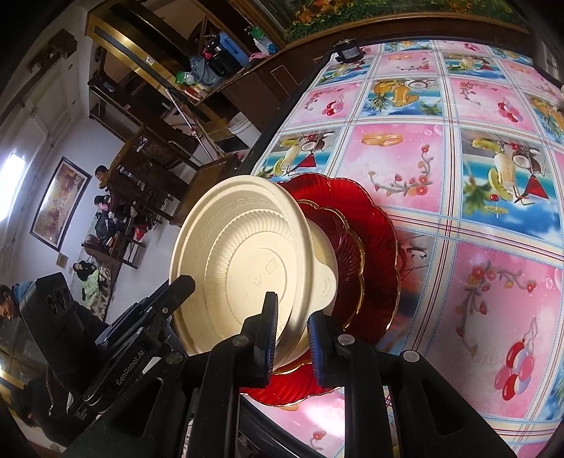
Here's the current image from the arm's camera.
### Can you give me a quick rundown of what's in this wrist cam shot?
A black gripper is in front of cream-colored round dishware, which is tilted up over red scalloped plates on a table with a colorful patterned tablecloth. In the background, to the left, there are people, wooden furniture and a framed picture on the wall. The view is wide-angle and the room looks tilted.

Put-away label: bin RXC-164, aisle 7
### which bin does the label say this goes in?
bin RXC-164

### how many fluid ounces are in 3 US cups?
3 US cups is 24 US fluid ounces.

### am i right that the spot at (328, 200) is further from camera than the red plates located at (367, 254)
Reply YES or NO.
YES

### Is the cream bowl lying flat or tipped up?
tipped up on its side

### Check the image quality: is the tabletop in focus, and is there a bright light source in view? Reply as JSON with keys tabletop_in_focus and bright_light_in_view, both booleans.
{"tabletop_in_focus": true, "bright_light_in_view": true}

